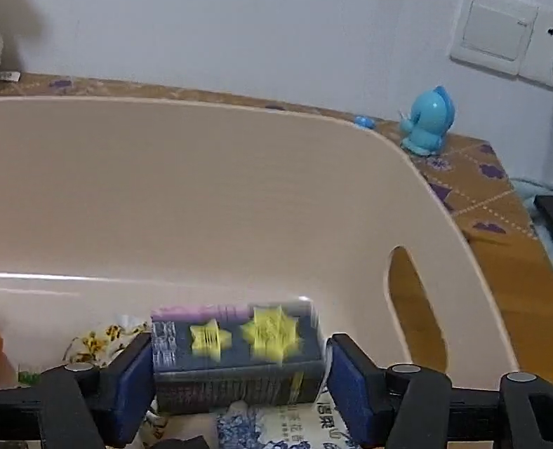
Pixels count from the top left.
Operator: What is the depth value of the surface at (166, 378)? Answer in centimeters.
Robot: It's 12.5 cm away.
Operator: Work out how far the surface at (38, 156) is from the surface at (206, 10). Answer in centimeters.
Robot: approx 33.7 cm
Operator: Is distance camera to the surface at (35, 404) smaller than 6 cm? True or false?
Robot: false
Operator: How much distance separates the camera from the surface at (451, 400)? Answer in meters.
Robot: Roughly 0.089 m.
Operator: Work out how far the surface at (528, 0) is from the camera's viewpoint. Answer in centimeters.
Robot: Roughly 48.9 cm.
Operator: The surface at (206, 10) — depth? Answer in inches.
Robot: Roughly 20.8 in.
